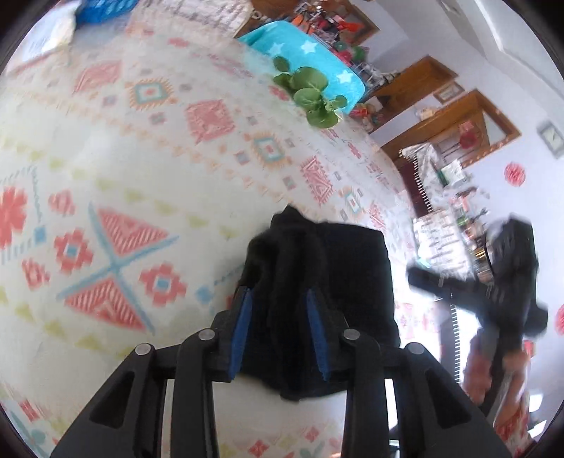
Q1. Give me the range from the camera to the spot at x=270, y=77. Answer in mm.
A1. About 403 mm from the camera.

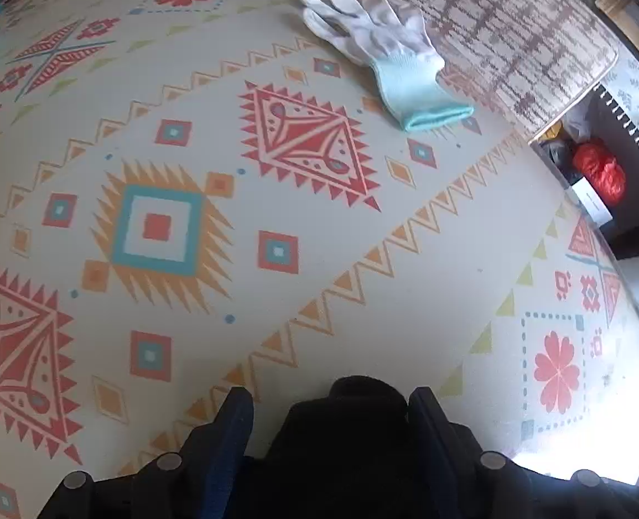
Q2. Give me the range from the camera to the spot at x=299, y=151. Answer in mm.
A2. About 176 mm from the camera.

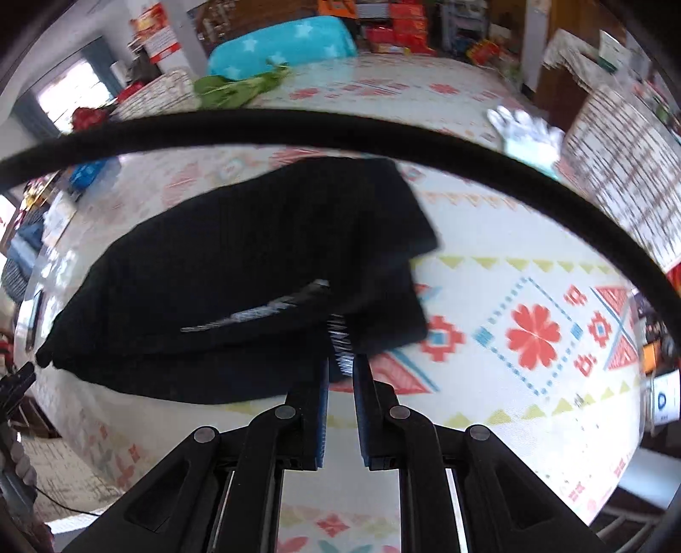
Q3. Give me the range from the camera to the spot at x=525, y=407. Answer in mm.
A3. About 138 mm from the camera.

